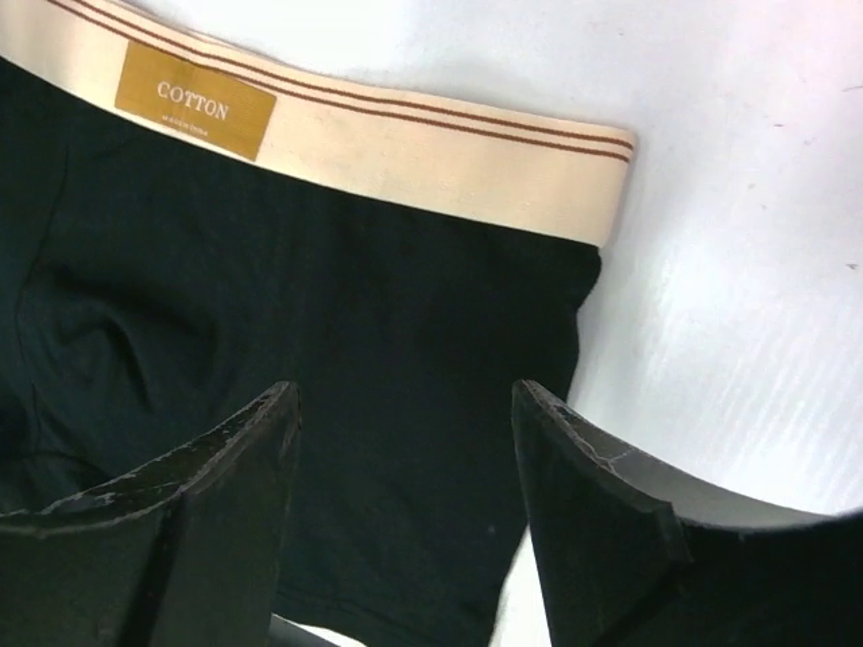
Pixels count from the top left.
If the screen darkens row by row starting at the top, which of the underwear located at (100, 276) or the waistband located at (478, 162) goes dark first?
the waistband
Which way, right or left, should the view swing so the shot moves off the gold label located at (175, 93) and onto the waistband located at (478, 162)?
right
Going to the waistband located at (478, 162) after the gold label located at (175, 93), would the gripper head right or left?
right
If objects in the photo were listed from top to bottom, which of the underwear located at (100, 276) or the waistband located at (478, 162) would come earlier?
the waistband
